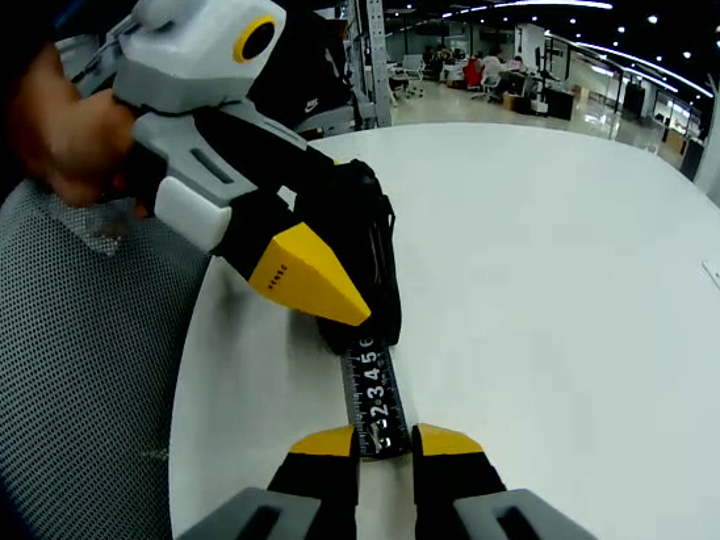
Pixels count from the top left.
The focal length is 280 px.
Question: Which one is farther, camera-wise: the short exposed blade at [373, 393] or the spot at [473, 252]?
Answer: I'd go with the spot at [473, 252].

Question: What is the direct line distance between the spot at [237, 417] and the short exposed blade at [373, 393]?
Answer: About 8.6 centimetres apart.

Question: For the spot at [185, 117] and the spot at [501, 262], which is farther from the camera?
Answer: The spot at [501, 262] is further.

Question: How far into the scene is the spot at [474, 431], counting from the camera?
Answer: 11.3 centimetres, roughly.

